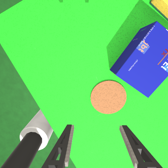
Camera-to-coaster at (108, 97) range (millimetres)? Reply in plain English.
The distance from the camera to the coaster at (108, 97) is 327 mm.
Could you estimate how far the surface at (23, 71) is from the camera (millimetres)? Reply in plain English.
The surface at (23, 71) appears at a camera distance of 323 mm.
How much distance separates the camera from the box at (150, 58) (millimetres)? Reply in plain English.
The z-distance from the camera to the box at (150, 58) is 229 mm.
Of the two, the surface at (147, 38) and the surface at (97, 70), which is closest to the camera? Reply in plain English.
Of the two, the surface at (147, 38) and the surface at (97, 70), the one nearest the camera is the surface at (147, 38).
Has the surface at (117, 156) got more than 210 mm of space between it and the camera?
yes
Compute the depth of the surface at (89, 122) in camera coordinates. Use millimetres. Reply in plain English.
Relative to the camera, the surface at (89, 122) sits at a depth of 357 mm.
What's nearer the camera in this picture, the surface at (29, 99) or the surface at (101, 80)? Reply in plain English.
Looking at the surface at (29, 99) and the surface at (101, 80), the camera sits closer to the surface at (101, 80).
